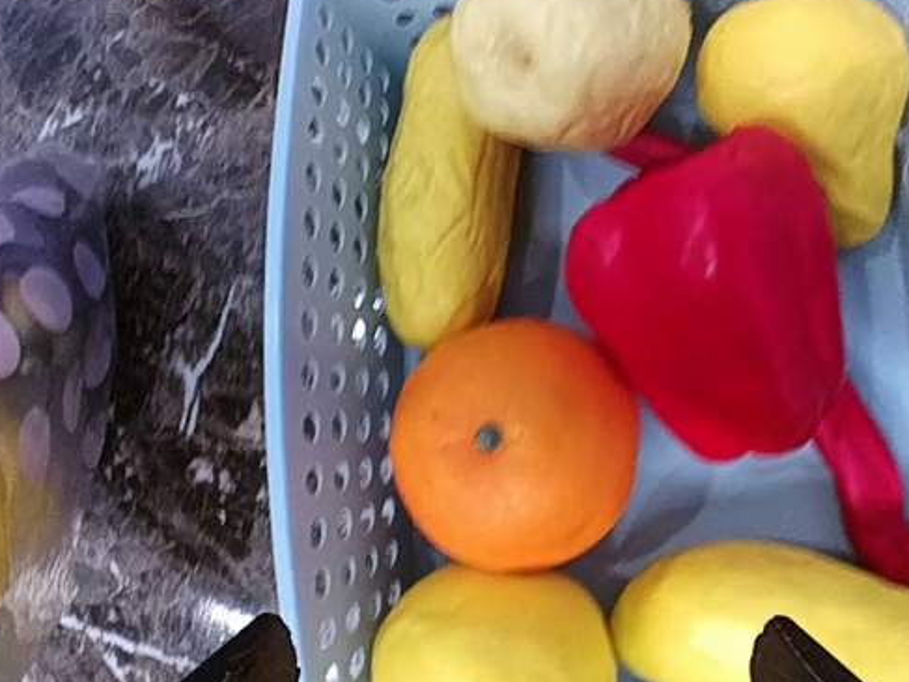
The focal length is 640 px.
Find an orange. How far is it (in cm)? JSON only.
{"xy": [512, 443], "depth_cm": 15.9}
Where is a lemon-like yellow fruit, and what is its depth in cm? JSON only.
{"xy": [805, 70], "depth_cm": 16.6}
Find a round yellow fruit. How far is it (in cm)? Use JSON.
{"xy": [493, 667], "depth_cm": 15.3}
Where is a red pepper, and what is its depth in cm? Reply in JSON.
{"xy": [717, 284], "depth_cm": 14.4}
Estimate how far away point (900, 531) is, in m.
0.181
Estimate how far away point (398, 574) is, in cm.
20.9
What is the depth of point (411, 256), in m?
0.196
